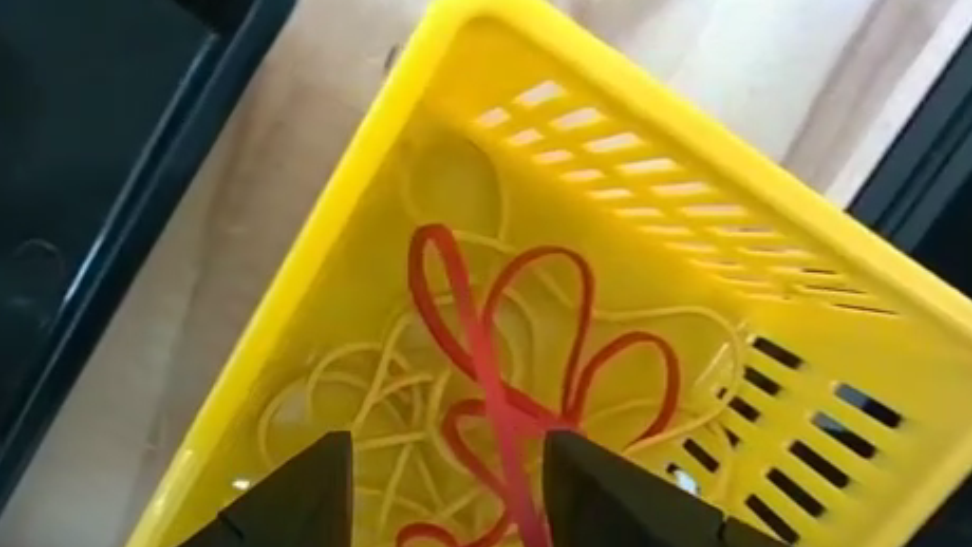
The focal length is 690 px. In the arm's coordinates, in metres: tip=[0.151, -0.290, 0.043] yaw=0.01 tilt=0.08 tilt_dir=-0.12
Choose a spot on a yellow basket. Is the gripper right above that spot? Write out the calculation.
Yellow basket: at (890, 351)
Where the gripper would land: (421, 350)
Offset right in the picture ≈ 0.078 m
Offset up in the picture ≈ 0.012 m
Picture right, in the arm's axes = (cos(yaw), sin(yaw)) = (cos(0.01), sin(0.01)) = (1.000, 0.010)
Picture up, in the arm's axes = (-sin(yaw), cos(yaw)) = (-0.010, 1.000)
Move = offset right × picture right + offset up × picture up = 0.078 × (1.000, 0.010) + 0.012 × (-0.010, 1.000) = (0.078, 0.013) m
Target = tip + move = (0.151, -0.290) + (0.078, 0.013) = (0.229, -0.277) m
Length of the move = √(0.078² + 0.013²) = 0.079 m
Lined up (within 0.02 m)? 0.079 ≥ 0.02, so no
